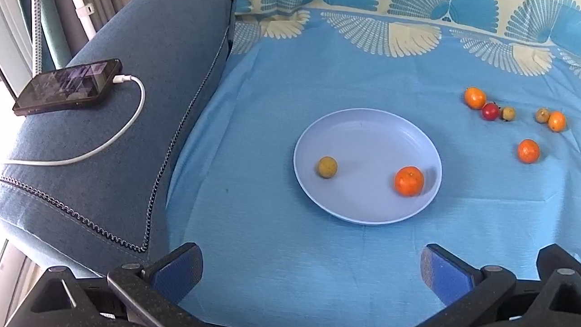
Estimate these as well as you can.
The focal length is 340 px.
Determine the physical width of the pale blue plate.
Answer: About 19.6 cm.
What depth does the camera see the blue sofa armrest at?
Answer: About 26.9 cm.
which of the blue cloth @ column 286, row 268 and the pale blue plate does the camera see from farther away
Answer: The pale blue plate.
